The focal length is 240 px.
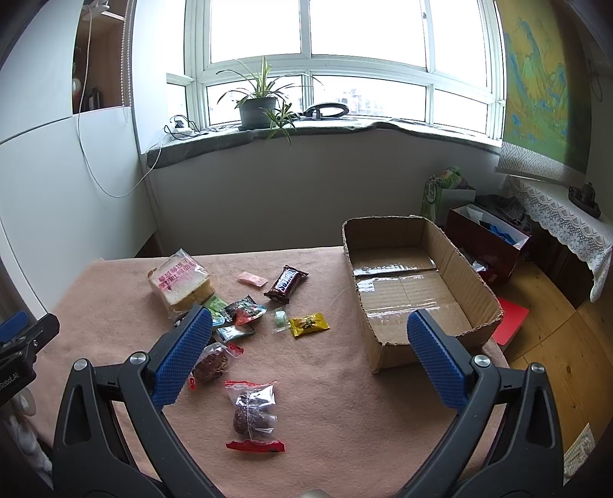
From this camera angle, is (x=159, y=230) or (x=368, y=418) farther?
(x=159, y=230)

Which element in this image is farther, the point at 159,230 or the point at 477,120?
the point at 477,120

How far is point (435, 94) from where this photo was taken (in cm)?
129.0

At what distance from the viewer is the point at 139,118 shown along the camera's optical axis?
2.069 ft

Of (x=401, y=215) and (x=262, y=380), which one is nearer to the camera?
(x=262, y=380)

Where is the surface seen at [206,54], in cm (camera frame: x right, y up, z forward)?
(-63.8, 118.5, 103.8)

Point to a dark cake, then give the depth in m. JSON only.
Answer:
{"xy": [253, 412], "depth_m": 0.171}

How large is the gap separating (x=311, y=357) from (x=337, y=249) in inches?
8.96

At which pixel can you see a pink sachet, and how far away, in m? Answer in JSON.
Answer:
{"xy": [252, 279], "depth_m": 0.369}

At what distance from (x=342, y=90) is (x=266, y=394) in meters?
1.600

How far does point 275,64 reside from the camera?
3.734ft

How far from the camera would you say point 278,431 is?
173mm

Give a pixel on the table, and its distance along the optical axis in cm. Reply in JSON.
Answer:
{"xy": [345, 402], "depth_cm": 19.8}

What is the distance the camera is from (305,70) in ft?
3.872

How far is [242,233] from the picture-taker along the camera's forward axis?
888 millimetres

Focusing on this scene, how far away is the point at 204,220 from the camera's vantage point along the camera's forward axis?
0.841 m

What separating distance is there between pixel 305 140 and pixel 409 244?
502 millimetres

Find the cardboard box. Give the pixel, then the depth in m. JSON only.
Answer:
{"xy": [414, 291], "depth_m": 0.326}

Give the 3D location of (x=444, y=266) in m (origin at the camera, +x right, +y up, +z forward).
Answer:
(0.224, -0.040, 0.338)

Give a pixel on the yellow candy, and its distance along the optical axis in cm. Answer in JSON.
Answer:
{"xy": [308, 324], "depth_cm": 28.7}

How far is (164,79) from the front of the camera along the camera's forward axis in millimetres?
736

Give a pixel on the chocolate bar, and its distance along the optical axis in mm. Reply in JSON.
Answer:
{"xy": [286, 284], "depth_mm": 336}

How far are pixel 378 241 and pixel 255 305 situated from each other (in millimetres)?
246
